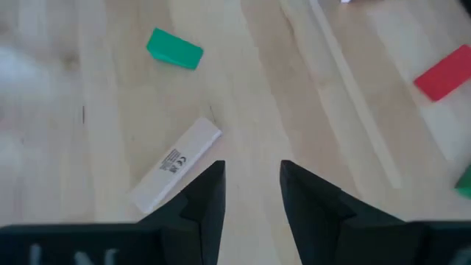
If the red block seen at [447, 76] is tapped gently on its left side as the camera sees it, so it shifts a bit, are the green block seen at [171, 50] and the red block seen at [447, 76] further apart or closer together afterwards?
Answer:
further apart
If the camera were centred on the red block seen at [447, 76] and should pan to centre the green block seen at [171, 50], which pan direction would be an error, left or right?
Answer:
right
